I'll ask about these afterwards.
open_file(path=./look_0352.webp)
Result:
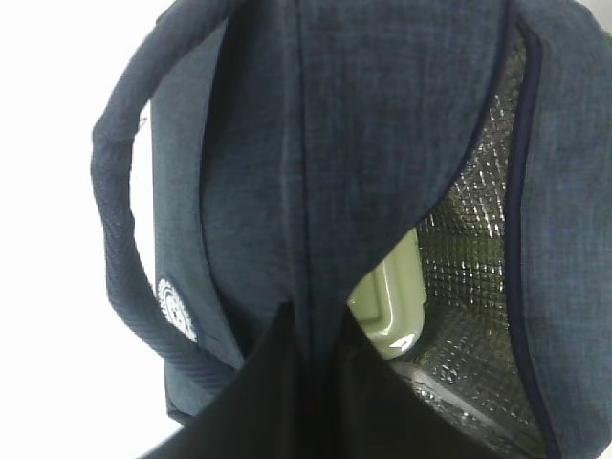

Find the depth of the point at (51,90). 0.243 metres
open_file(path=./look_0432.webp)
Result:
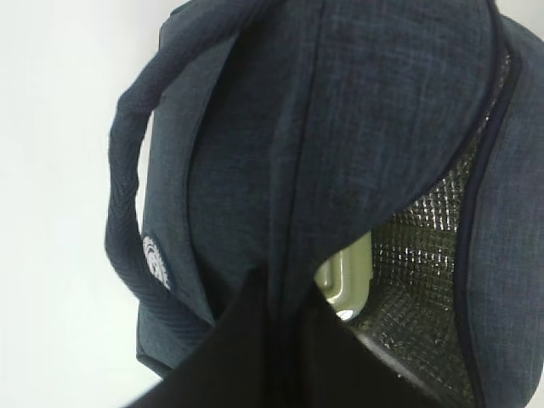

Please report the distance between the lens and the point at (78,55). 0.243 metres
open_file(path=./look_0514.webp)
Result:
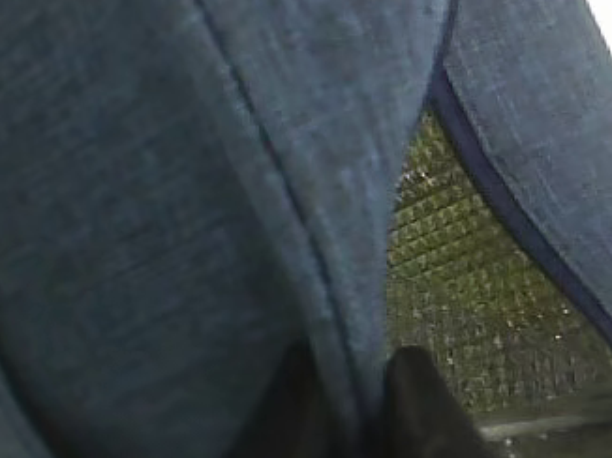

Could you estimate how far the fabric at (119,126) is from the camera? 0.112 metres
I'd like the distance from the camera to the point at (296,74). 0.101 metres
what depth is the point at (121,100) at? 0.111 metres
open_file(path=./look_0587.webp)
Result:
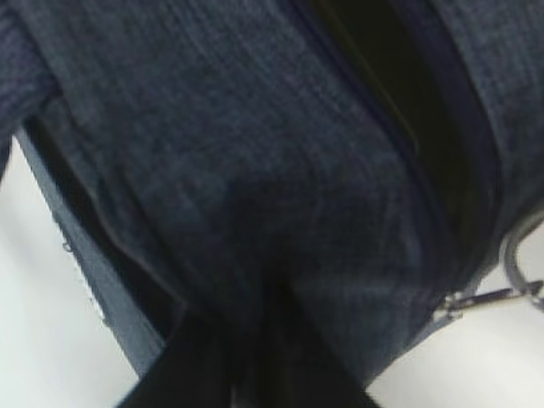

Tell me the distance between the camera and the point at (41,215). 0.274 metres
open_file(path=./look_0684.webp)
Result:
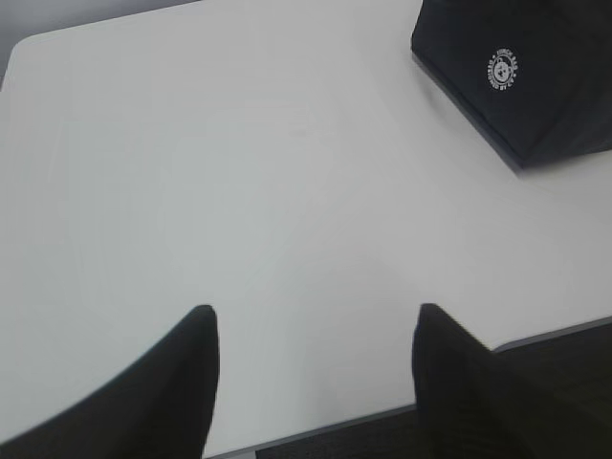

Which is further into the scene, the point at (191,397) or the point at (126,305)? The point at (126,305)
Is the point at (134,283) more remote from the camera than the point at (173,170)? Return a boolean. False
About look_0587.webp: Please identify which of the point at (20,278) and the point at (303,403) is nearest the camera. The point at (303,403)
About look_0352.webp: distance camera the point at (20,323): 0.249 metres
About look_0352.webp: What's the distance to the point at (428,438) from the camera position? 0.064 metres
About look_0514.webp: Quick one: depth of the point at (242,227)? 0.109 metres
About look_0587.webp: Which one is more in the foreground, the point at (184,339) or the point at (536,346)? The point at (184,339)
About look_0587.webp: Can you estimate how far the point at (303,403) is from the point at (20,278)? 0.212 metres
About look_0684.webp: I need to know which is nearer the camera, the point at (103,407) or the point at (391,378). The point at (103,407)
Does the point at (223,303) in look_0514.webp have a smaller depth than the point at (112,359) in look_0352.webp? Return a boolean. True
